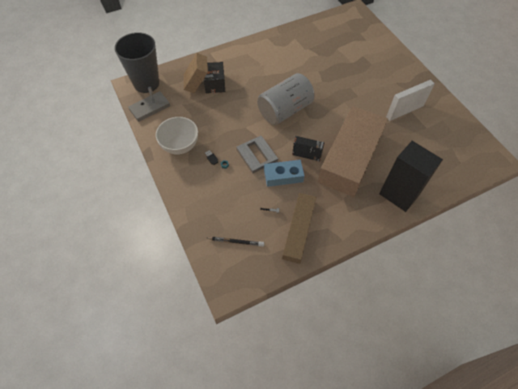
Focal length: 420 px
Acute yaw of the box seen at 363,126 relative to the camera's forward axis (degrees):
26
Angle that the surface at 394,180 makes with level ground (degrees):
90
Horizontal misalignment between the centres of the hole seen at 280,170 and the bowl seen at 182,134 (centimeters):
22.9
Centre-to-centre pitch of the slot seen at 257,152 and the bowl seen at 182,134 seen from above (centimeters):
17.0
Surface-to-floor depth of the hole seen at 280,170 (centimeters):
1.7
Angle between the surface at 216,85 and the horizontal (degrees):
90
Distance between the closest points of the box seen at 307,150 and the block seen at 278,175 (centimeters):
2.3
